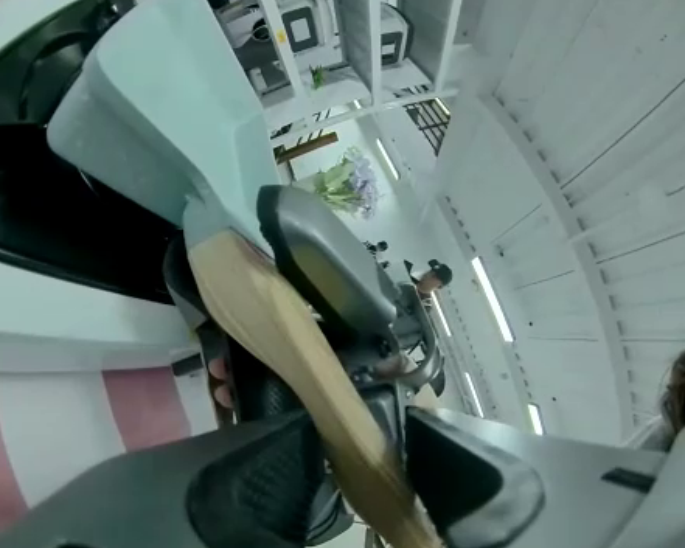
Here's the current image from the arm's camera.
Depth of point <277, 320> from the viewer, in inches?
Around 3.8 in
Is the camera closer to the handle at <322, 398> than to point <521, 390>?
Yes
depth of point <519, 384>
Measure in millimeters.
Around 2981 mm
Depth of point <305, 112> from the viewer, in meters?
Around 1.169 m
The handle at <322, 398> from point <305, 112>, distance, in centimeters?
Around 144.4 cm
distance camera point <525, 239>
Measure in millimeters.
Around 2259 mm
